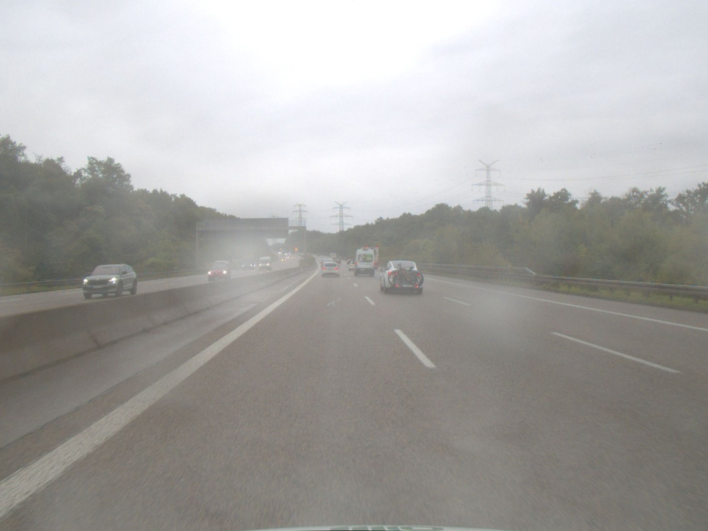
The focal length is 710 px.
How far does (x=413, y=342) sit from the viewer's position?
13928mm

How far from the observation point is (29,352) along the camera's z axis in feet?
33.0

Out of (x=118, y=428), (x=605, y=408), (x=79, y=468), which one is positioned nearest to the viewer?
(x=79, y=468)

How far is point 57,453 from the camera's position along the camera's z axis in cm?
568

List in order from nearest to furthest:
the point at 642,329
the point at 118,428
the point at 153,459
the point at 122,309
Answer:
the point at 153,459 → the point at 118,428 → the point at 122,309 → the point at 642,329

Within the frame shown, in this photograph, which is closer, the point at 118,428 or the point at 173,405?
the point at 118,428

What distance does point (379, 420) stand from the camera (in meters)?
7.03

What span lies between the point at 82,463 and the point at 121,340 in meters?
8.72

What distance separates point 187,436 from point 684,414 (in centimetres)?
495

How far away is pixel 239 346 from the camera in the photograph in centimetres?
1296

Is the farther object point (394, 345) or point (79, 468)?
point (394, 345)

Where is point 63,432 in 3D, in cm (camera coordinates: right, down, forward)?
(-263, 143, 644)

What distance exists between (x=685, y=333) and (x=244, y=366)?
33.4 ft

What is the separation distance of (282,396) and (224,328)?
8.65 metres

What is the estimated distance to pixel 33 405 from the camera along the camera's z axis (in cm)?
776

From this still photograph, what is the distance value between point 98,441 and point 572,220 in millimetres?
57113

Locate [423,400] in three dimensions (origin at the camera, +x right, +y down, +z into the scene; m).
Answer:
(0.78, 1.44, 8.03)

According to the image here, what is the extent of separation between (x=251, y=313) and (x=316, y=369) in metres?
11.3

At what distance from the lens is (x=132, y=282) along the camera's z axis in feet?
127

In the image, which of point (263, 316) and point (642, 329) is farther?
point (263, 316)

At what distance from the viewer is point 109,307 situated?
45.6 ft

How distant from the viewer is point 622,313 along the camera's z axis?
21582 mm

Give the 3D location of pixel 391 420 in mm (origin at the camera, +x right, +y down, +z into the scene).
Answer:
(371, 1451, 7053)
